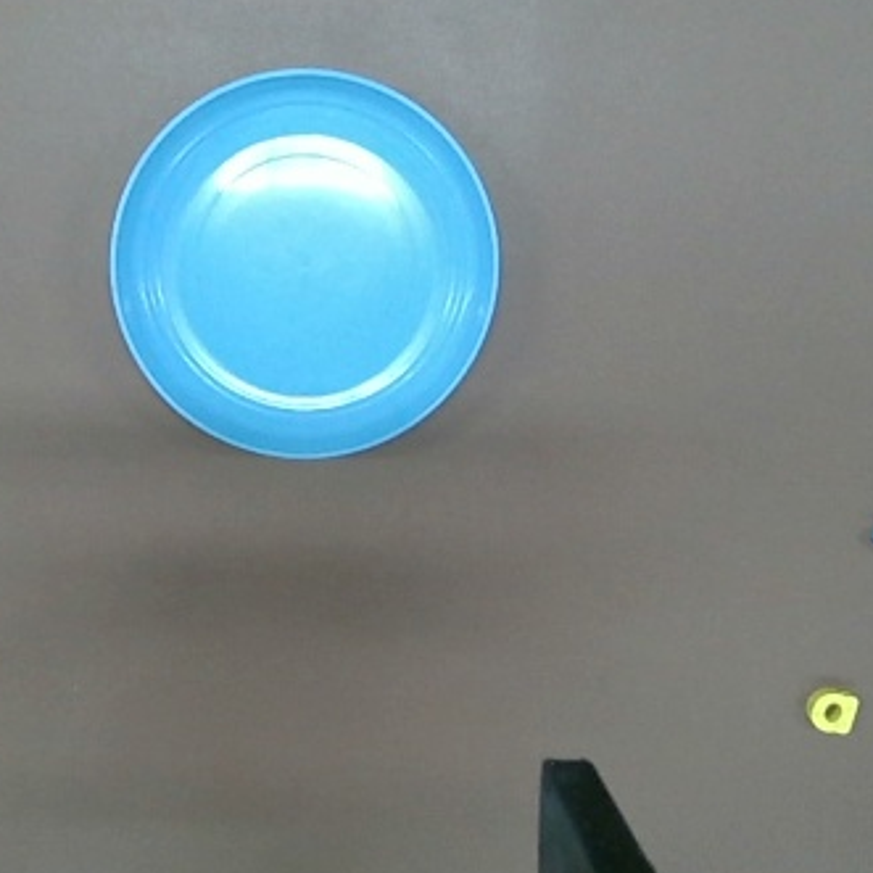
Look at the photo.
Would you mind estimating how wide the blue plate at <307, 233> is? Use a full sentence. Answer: The width of the blue plate at <307, 233> is 19.7 centimeters.
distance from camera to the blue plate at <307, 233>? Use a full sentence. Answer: The blue plate at <307, 233> appears at a camera distance of 53.4 centimeters.
